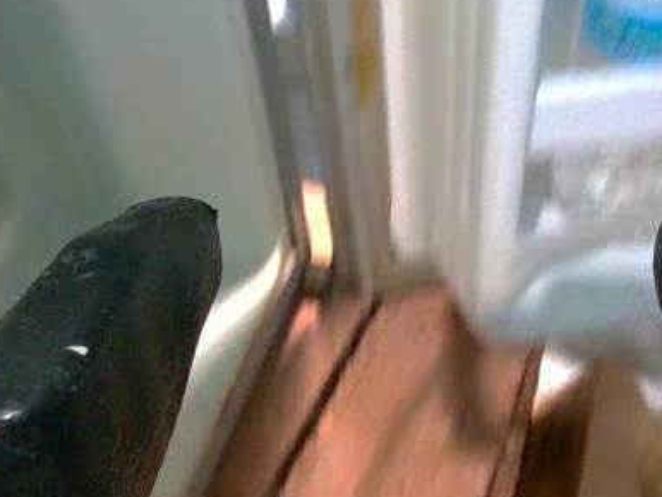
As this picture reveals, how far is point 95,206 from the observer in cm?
35.8

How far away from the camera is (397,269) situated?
364mm

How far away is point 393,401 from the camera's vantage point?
0.36m

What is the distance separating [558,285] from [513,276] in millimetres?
25

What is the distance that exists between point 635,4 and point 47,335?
198 millimetres

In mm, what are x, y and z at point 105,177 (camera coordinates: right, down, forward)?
(-109, -35, 348)

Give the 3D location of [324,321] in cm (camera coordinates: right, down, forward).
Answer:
(-0.2, 4.0, 39.5)

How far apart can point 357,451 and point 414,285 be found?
9.2cm

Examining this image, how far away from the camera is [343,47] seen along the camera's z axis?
255mm

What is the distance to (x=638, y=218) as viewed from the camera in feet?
0.78

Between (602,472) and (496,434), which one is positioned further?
(602,472)

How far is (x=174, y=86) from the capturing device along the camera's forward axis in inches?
11.74

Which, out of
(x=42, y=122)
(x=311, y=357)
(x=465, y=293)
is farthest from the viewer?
(x=311, y=357)

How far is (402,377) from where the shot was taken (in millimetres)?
370

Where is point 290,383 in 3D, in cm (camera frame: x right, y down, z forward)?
(-2.0, 7.0, 37.3)

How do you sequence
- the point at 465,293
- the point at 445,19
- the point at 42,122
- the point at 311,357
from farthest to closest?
the point at 311,357 > the point at 42,122 > the point at 465,293 > the point at 445,19

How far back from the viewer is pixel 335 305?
401mm

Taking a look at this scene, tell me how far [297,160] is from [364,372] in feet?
0.40

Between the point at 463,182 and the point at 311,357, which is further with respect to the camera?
the point at 311,357

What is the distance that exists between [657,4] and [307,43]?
0.13 metres

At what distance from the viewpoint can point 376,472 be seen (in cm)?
33.8

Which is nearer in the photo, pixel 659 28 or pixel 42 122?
pixel 659 28

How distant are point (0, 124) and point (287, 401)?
18.7cm
